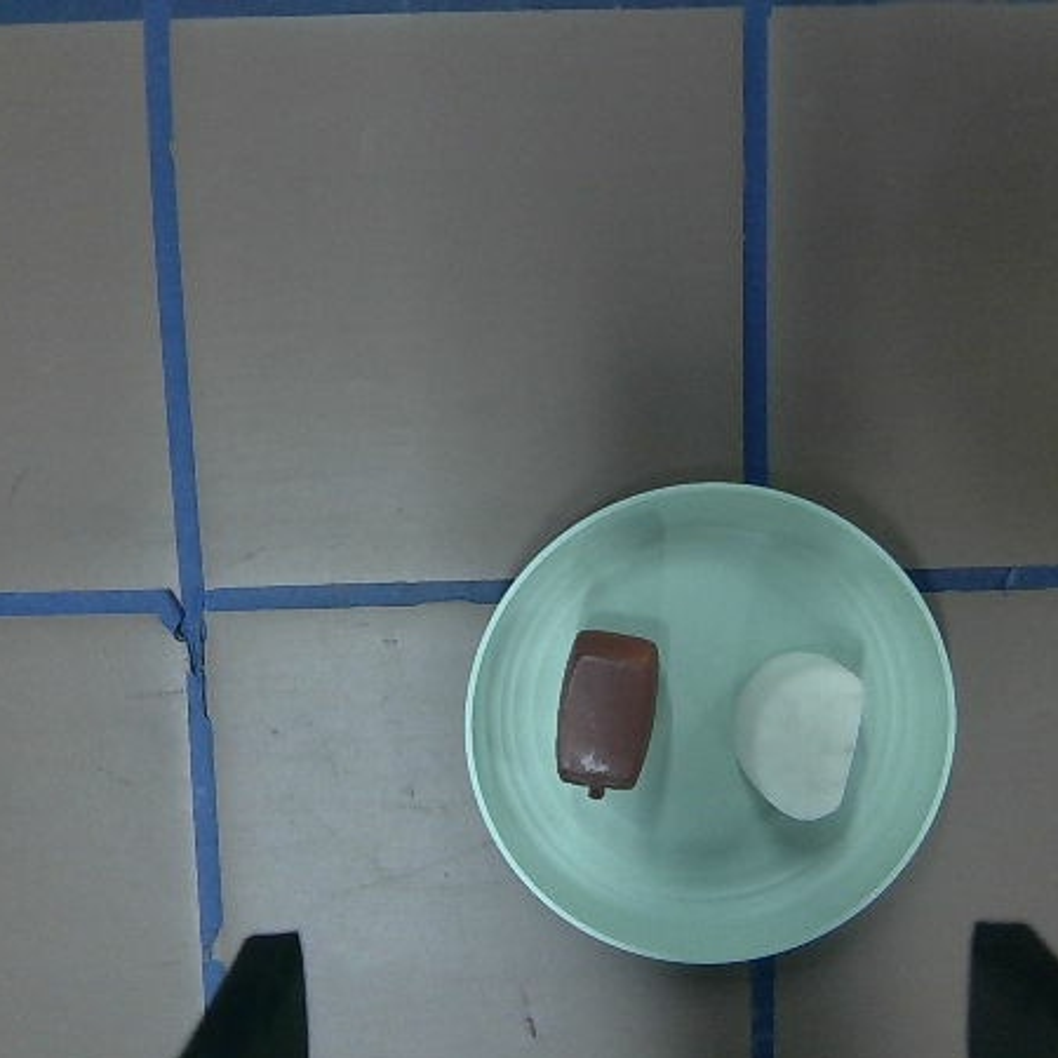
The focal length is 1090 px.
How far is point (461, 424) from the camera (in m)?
0.453
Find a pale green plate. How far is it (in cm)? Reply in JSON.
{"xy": [682, 868], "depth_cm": 46.8}
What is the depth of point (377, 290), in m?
0.447
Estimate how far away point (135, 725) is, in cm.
46.5
